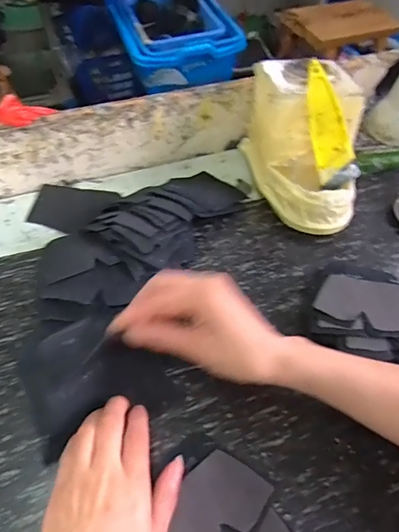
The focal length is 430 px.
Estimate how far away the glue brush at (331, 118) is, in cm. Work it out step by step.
Opposite edges: (315, 59), (340, 187)
Physical size across the view ≈ 14.3 cm
Apparent size = sqrt((340 - 315)^2 + (187 - 59)^2) = 130 px
Depth = focal length * physical size / apparent size = 430 * 14.3 / 130 = 47.3 cm
